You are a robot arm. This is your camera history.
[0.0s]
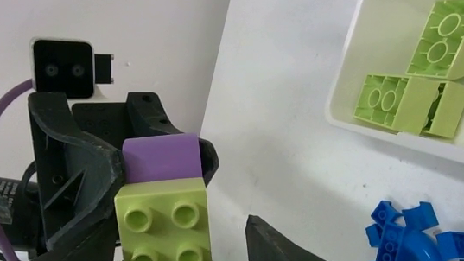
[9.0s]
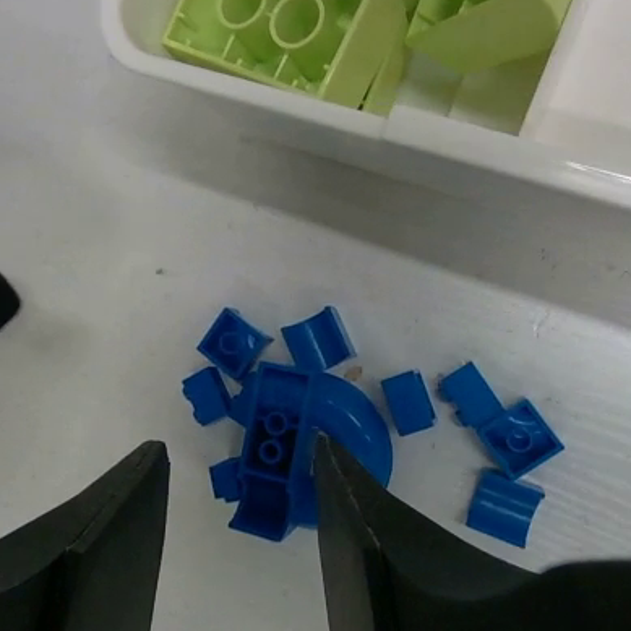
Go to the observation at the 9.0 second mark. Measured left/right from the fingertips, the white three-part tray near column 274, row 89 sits 0.008 m right.
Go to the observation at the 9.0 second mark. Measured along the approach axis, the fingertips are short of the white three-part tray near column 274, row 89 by 0.045 m.
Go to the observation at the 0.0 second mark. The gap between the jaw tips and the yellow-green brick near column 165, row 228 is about 0.026 m.
